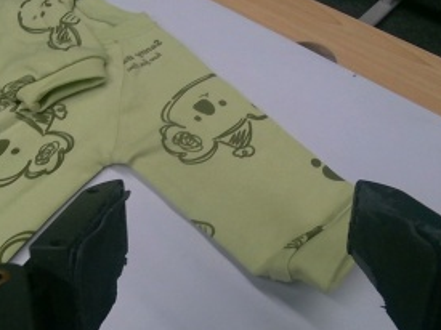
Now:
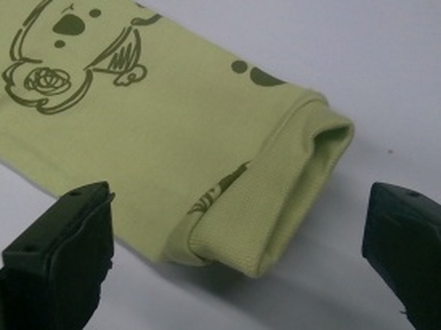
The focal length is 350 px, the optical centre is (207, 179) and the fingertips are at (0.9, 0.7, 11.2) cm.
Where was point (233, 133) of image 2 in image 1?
[308, 205]
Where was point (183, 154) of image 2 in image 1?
[276, 211]
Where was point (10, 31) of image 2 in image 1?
[162, 100]
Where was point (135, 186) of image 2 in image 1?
[244, 224]
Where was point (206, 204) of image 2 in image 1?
[297, 244]
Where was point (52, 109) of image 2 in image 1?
[189, 161]
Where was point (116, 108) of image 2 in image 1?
[233, 170]
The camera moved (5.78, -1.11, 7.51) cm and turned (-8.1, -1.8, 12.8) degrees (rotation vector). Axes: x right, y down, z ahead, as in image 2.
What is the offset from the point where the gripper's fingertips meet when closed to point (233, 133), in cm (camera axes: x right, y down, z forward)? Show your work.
Match in image 1: (308, 205)
Lens distortion: small
Without the rotation = (308, 205) rotated by (8.1, 1.8, -12.8) degrees = (318, 131)
Shift in x = 318 - 233 = 85 px
Pixels from centre = 318 - 207 = 111 px
Depth = (focal length * move right - pixels from centre * move ahead) / shift = (350 * 5.78 - 111 * 7.51) / 85 = (2023 - 833.61) / 85 = 1189.39 / 85 = 14.0 cm
Right of the camera = (x - centre x) * depth / focal length = (233 - 207) * 14.0 / 350 = 1.0 cm
Down from the camera = (y - centre y) * depth / focal length = (133 - 179) * 14.0 / 350 = -1.8 cm
From the fingertips = (right, down, depth) - fingertips = (1.0, -1.8, 14.0) - (0.9, 0.7, 11.2) = (0.1, -2.5, 2.8) cm
If I closed now, would that point be between the fingertips? no
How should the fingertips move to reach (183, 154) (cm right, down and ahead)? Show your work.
Match in image 1: (276, 211)
Lens distortion: small
Without the rotation = (276, 211) rotated by (8.1, 1.8, -12.8) degrees = (287, 144)
Shift in x = 287 - 183 = 104 px
Pixels from centre = 287 - 207 = 80 px
Depth = (focal length * move right - pixels from centre * move ahead) / shift = (350 * 5.78 - 80 * 7.51) / 104 = (2023 - 600.8) / 104 = 1422.2 / 104 = 13.7 cm
Right of the camera = (x - centre x) * depth / focal length = (183 - 207) * 13.7 / 350 = -0.9 cm
Down from the camera = (y - centre y) * depth / focal length = (154 - 179) * 13.7 / 350 = -1.0 cm
From the fingertips = (right, down, depth) - fingertips = (-0.9, -1.0, 13.7) - (0.9, 0.7, 11.2) = (-1.8, -1.7, 2.5) cm
If I closed now, would that point be between the fingertips? no
